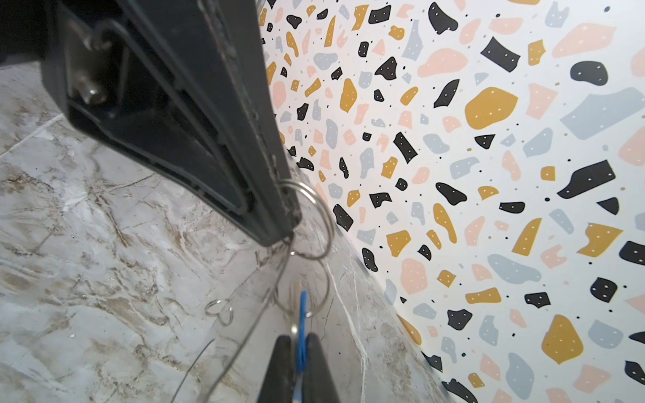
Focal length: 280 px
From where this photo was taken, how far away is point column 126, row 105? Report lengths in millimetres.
81 mm
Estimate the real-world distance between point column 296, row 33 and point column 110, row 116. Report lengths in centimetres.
66.7 cm
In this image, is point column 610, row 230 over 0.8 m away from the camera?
no
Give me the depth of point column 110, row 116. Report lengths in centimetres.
8.2 cm
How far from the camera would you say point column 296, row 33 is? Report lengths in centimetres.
65.1 cm
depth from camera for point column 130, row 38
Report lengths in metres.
0.055 m
